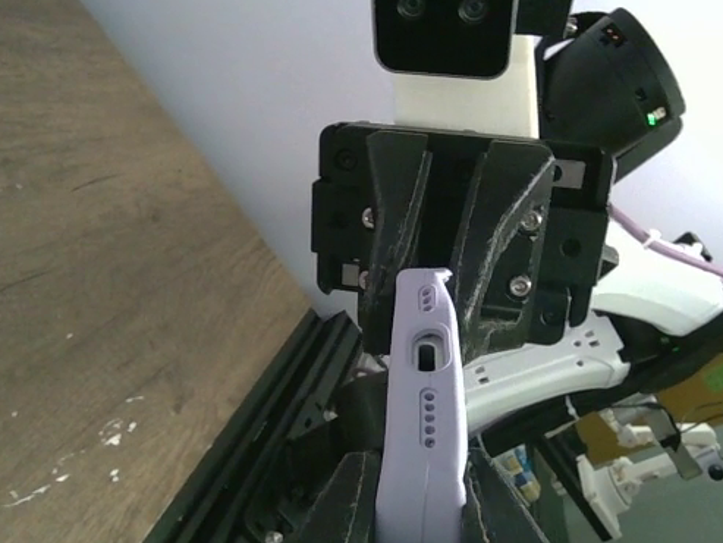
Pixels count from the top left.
whether the brown wooden table at (69,256) is farther from the viewer than the pale lilac phone case at (427,418)
Reply YES or NO.
=> YES.
Which one is closer to the lens, the spot at (380,33) or the spot at (662,250), in this image?
=> The spot at (380,33).
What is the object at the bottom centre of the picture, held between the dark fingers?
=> A pale lilac phone case, seen edge-on
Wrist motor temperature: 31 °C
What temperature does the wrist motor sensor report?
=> The wrist motor sensor reports 31 °C.
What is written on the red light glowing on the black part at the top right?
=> The glowing light is green, with no readable writing.
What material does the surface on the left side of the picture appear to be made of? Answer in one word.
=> Wood
